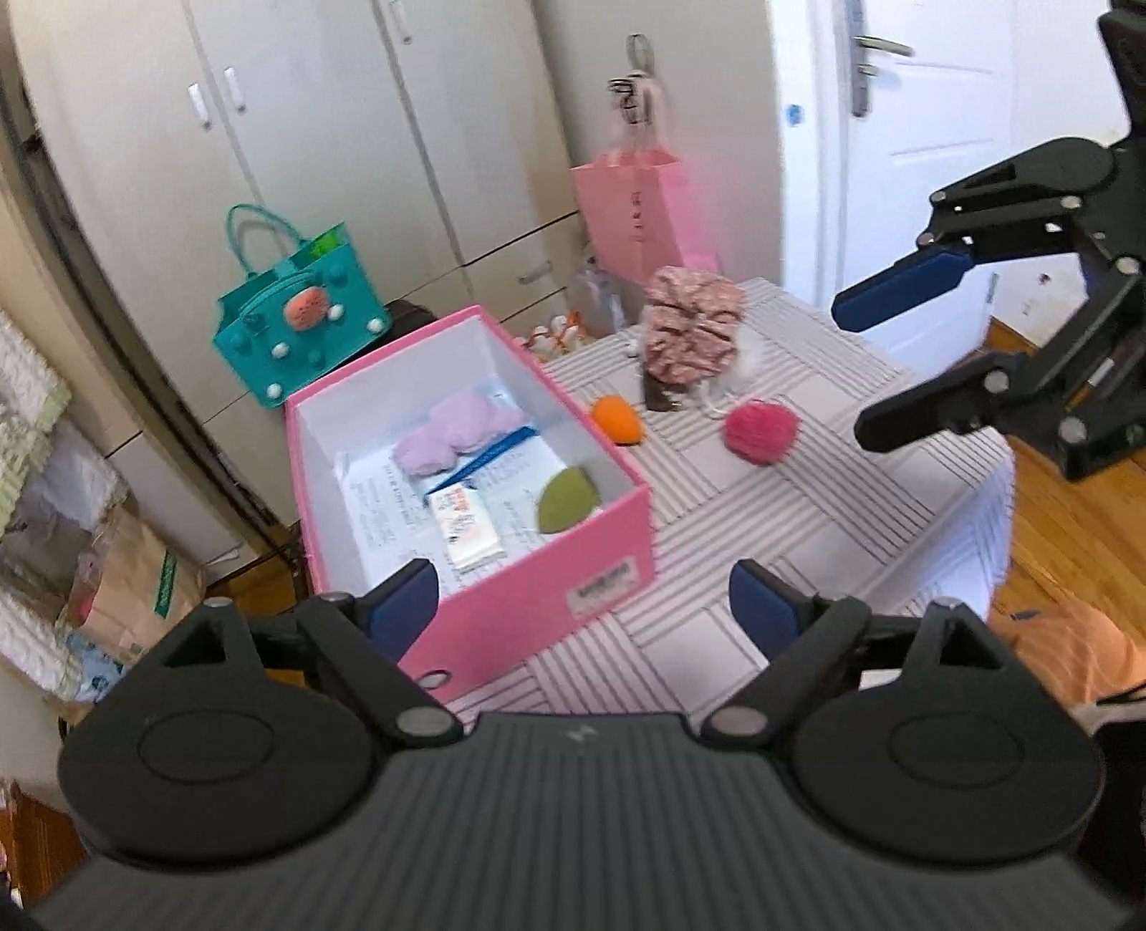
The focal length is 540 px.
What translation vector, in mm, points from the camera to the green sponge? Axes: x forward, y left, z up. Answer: (411, 12, -45)
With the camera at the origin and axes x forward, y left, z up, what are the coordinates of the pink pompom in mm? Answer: (421, -149, 9)
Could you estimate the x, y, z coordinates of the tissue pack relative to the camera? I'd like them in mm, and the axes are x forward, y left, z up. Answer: (414, 86, -68)
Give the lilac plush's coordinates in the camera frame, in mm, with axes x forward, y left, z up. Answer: (459, 104, 3)
